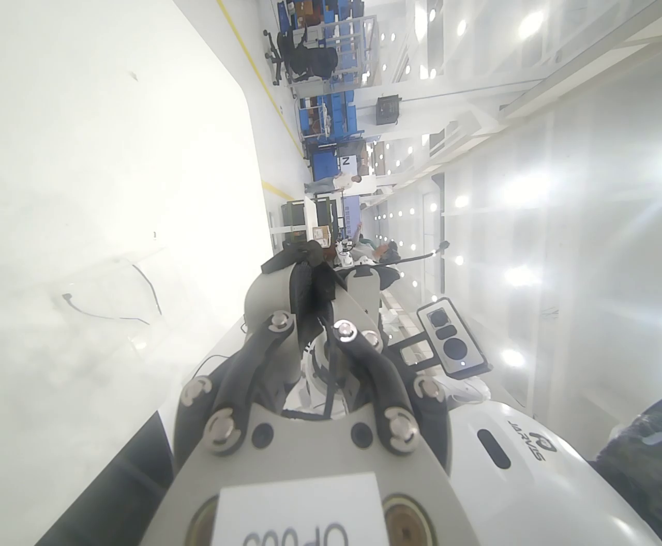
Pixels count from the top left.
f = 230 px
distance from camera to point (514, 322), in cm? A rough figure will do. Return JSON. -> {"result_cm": 410}
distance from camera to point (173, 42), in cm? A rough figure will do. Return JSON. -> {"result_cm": 39}
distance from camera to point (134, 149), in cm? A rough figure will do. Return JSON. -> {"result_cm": 29}
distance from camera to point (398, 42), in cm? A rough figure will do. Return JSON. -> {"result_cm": 491}
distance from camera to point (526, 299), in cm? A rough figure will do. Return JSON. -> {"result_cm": 389}
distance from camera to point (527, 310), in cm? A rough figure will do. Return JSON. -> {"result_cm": 388}
